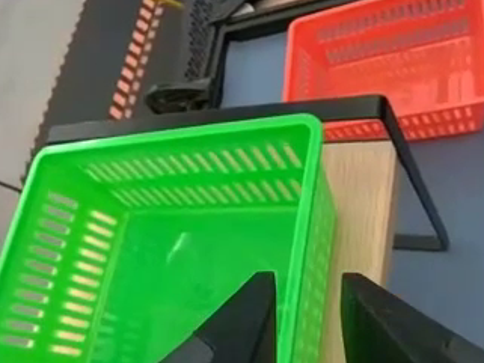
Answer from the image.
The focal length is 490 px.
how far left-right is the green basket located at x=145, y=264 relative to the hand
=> Left: 3.0 inches
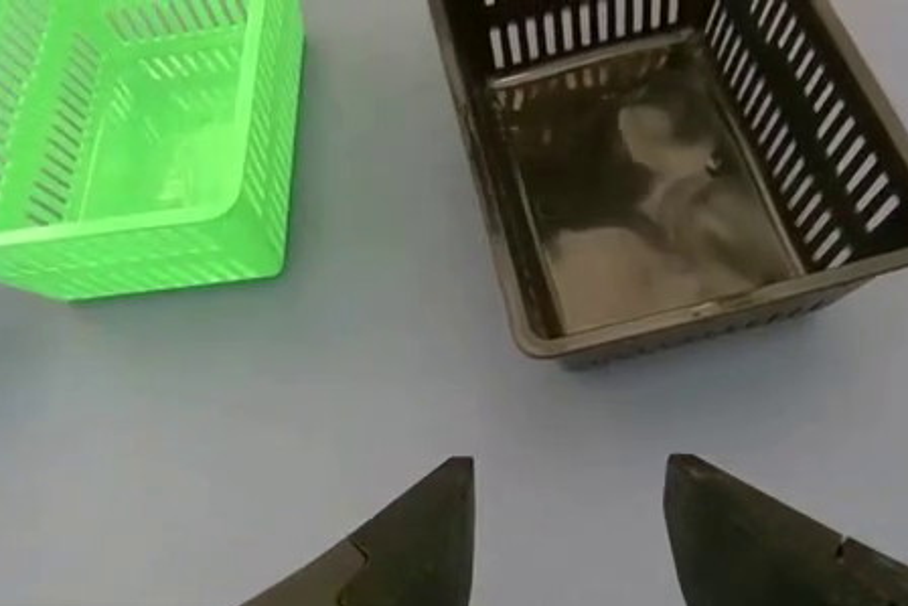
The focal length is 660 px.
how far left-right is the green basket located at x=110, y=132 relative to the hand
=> Left: 6.6 inches
